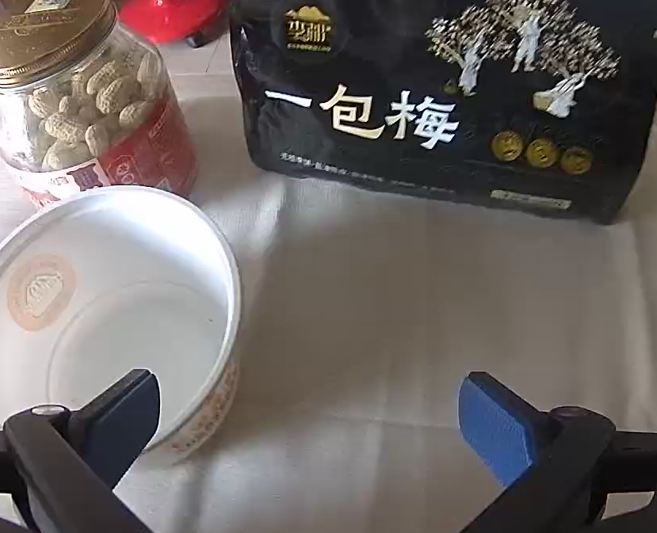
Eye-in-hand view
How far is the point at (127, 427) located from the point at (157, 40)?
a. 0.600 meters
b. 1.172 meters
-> b
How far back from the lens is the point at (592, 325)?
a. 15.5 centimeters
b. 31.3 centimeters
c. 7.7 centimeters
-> b
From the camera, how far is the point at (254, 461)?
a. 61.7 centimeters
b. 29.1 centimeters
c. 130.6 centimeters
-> b
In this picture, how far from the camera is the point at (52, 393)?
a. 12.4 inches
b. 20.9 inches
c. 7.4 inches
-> a
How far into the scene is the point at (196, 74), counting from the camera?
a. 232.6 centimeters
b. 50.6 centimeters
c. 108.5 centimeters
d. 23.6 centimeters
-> c
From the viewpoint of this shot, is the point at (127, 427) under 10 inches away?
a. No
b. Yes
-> b
